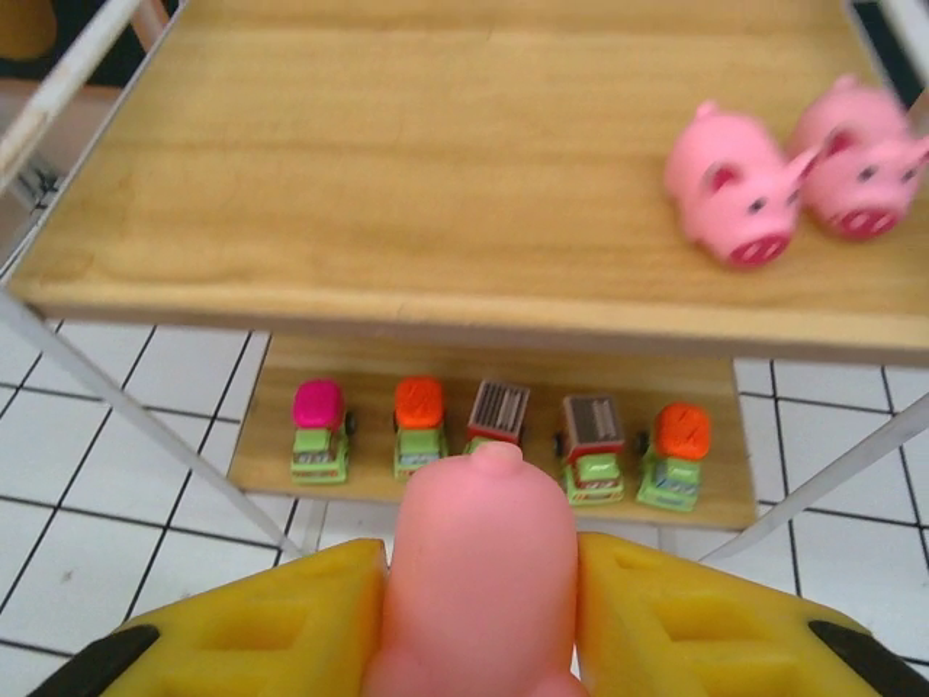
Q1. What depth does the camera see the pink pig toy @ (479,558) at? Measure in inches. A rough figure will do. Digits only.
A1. 3

